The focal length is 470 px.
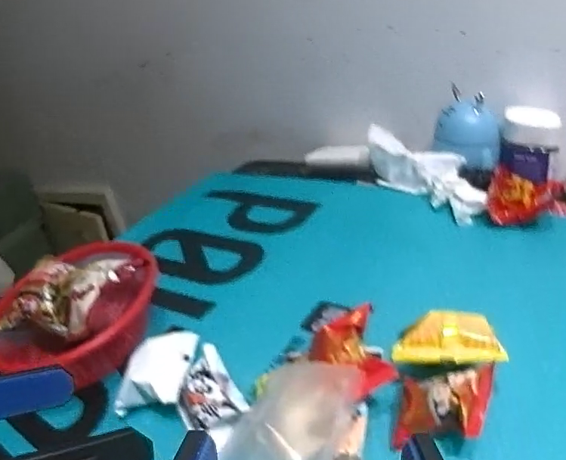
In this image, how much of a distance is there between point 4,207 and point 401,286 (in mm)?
1194

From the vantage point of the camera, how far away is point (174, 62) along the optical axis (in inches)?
30.08

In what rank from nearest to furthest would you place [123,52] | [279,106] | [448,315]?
[448,315], [279,106], [123,52]

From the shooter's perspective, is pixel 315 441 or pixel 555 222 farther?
pixel 555 222

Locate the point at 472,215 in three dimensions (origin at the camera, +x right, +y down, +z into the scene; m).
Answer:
(0.203, -0.021, 0.474)

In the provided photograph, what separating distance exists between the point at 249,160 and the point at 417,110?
1.016ft

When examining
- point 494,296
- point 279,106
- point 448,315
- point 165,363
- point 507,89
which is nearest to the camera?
point 448,315

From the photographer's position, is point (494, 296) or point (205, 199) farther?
point (205, 199)

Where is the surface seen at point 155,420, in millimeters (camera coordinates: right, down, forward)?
(-95, 135, 310)

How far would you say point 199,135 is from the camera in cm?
81.8

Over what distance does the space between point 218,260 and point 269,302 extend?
4.06 inches

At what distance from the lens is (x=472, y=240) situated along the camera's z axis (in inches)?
17.12

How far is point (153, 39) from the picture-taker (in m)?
0.761

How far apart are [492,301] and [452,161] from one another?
0.206m

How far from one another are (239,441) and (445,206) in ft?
1.205

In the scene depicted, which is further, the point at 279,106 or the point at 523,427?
the point at 279,106

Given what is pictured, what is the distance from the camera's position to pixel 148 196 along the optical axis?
3.227 feet

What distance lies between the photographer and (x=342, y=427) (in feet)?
0.771

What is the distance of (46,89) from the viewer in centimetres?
99.3

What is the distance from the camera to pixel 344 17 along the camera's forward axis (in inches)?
22.78

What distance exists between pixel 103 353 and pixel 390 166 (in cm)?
38.6

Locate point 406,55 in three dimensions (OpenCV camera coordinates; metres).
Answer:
(0.153, -0.231, 0.561)

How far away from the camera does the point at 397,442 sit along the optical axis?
0.833ft
